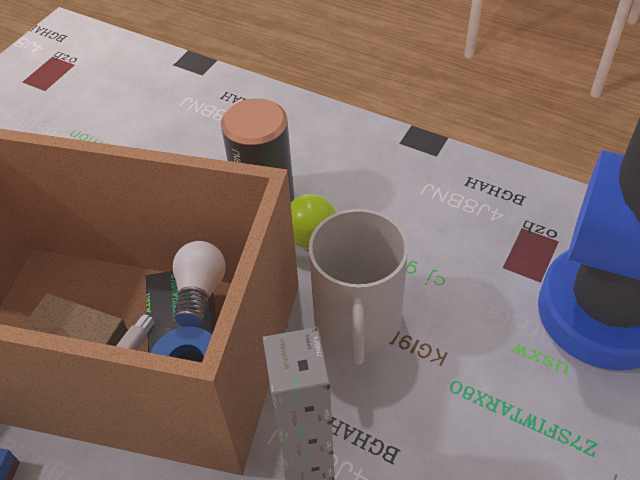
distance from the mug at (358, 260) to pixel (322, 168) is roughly 0.169 metres
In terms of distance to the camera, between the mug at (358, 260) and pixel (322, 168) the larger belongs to pixel (322, 168).
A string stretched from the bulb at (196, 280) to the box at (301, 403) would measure 0.187 metres.
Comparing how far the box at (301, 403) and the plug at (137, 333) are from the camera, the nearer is the box.
